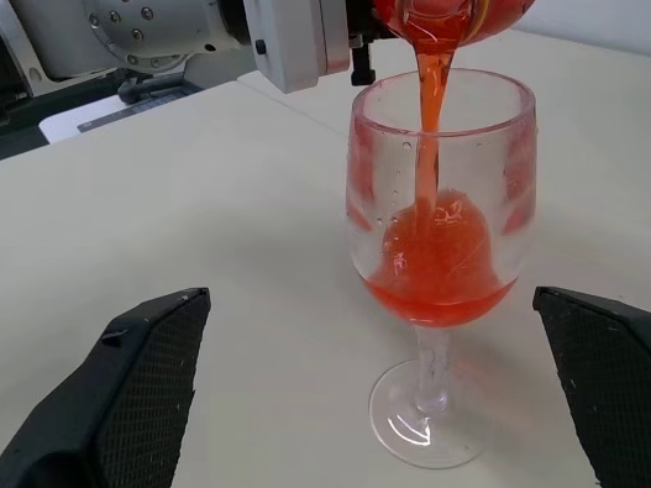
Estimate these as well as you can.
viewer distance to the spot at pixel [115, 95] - 112.2 cm
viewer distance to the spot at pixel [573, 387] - 8.9 cm
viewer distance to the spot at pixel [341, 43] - 17.4 cm
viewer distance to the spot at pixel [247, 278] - 36.9 cm
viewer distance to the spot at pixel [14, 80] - 23.0 cm
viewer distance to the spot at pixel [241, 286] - 36.4 cm
